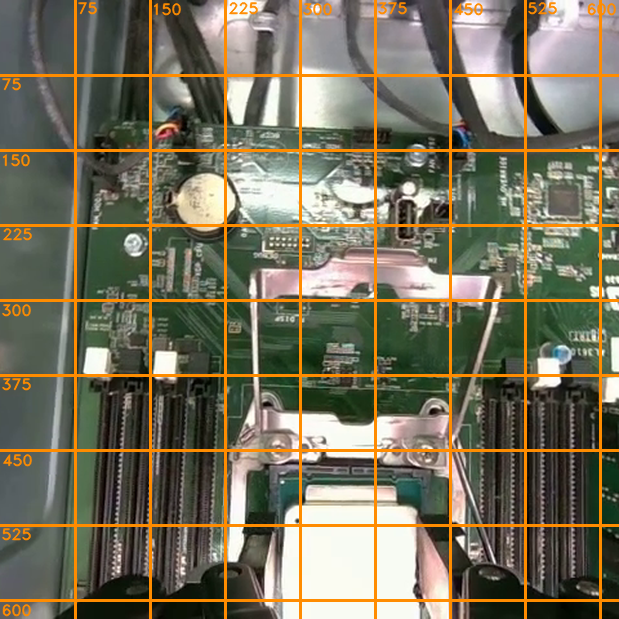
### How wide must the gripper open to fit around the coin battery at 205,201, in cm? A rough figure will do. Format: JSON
{"estimate_cm": 2}

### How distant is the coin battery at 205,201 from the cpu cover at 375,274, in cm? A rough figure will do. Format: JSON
{"estimate_cm": 6}

